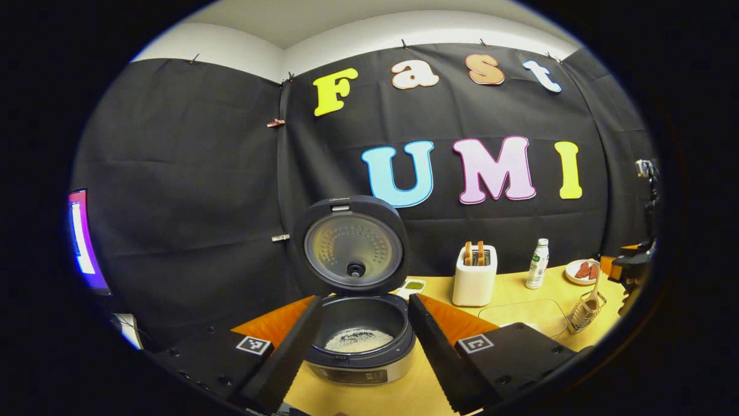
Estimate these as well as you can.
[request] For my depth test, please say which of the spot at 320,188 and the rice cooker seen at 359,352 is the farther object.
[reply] The spot at 320,188 lies farther out.
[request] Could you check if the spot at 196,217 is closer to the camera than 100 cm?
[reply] Yes
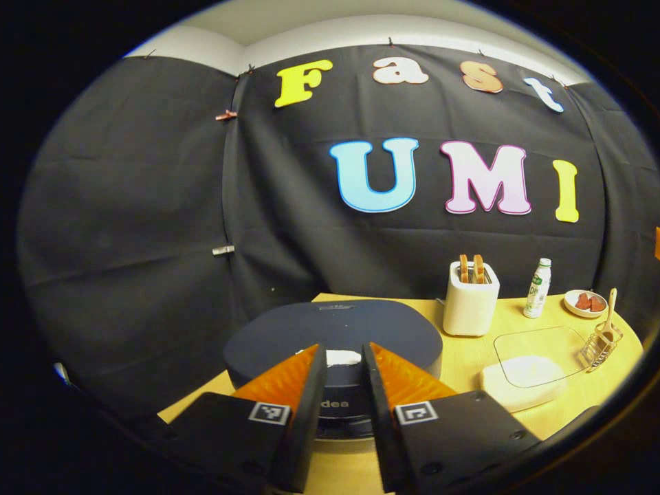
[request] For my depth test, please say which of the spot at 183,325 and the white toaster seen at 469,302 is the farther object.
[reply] The spot at 183,325 lies farther out.
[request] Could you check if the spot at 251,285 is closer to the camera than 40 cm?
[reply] No
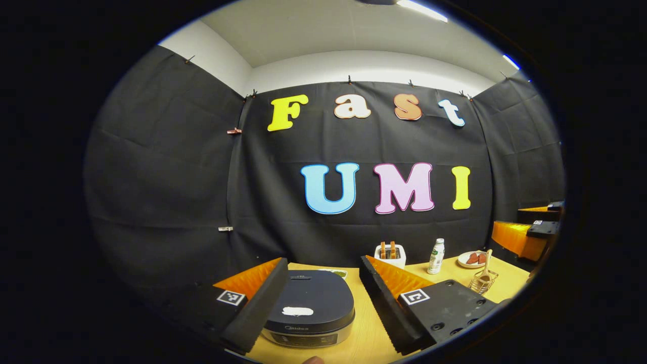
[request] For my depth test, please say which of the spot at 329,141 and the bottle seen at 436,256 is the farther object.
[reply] The spot at 329,141 lies farther out.
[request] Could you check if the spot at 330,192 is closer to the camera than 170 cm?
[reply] Yes
